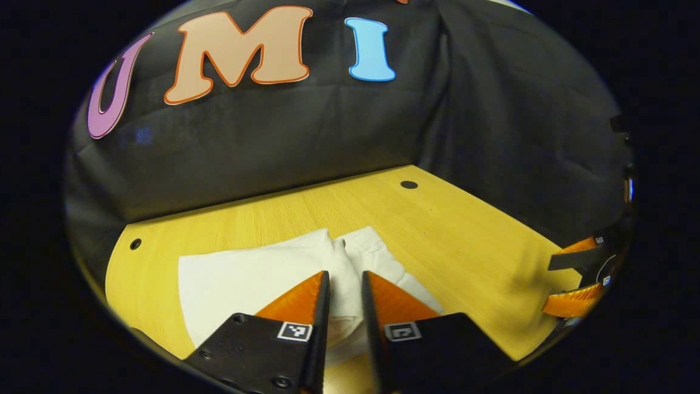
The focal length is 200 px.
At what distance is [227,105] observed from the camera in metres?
0.318

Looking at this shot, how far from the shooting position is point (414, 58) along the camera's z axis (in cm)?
46.1

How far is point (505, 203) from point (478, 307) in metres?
0.583

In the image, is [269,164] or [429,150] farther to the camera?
[429,150]

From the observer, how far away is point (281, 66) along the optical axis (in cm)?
33.4

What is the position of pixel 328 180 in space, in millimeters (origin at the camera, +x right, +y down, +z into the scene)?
(-64, -57, 583)

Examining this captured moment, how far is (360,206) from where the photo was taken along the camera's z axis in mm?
456

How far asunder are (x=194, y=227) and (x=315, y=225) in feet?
1.015

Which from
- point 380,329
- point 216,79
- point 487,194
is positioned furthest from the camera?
point 487,194

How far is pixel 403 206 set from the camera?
0.455 metres

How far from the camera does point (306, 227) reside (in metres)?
0.382

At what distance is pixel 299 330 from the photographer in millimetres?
60

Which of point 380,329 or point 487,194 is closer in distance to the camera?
point 380,329

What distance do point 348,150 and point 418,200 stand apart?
0.866 feet

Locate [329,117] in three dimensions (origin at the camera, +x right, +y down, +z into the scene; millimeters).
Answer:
(-55, -243, 478)

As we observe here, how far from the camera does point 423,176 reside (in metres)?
0.621

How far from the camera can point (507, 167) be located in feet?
1.746

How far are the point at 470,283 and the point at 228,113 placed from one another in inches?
23.60

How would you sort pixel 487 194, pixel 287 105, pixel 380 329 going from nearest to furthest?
pixel 380 329 < pixel 287 105 < pixel 487 194

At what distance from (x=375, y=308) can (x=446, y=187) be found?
0.549 m

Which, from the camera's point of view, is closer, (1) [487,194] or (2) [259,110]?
(2) [259,110]

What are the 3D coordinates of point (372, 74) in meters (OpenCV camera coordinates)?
(0.068, -0.405, 0.454)

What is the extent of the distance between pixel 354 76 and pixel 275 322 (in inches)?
22.84
